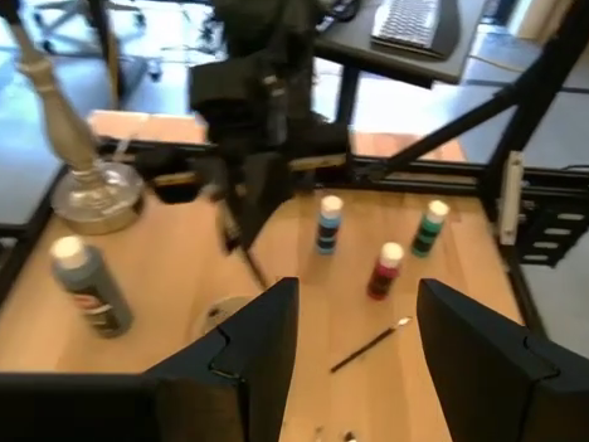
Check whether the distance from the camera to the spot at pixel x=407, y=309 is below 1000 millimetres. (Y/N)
Y
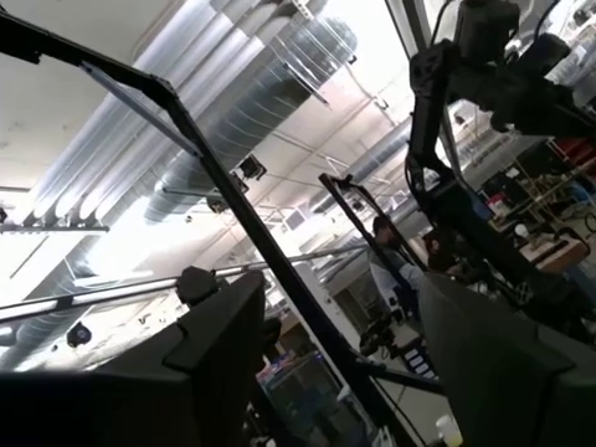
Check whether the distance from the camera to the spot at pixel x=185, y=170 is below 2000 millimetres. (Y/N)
N
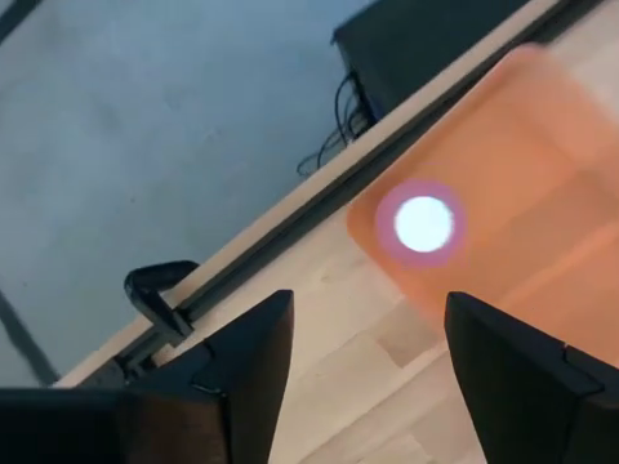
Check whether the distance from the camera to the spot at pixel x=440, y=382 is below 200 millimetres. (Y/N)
N
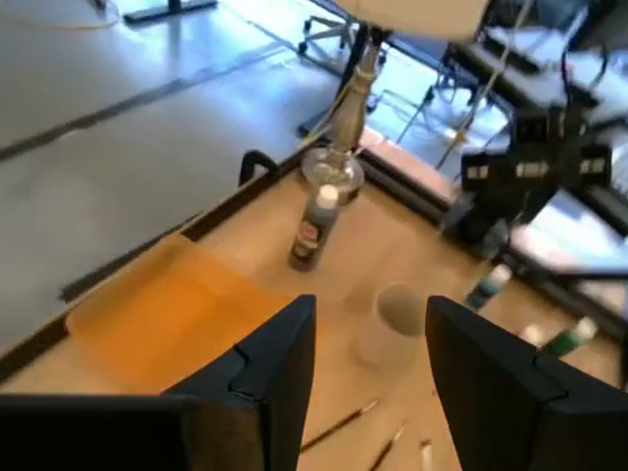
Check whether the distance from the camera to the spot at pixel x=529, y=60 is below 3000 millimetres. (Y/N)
Y
